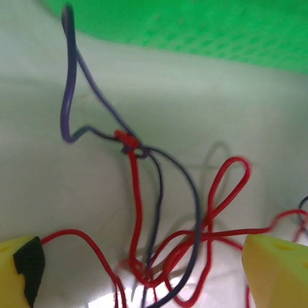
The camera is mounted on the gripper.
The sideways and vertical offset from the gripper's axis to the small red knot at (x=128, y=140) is 5 mm left and 30 mm up.
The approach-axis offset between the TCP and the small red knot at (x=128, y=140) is 31 mm.
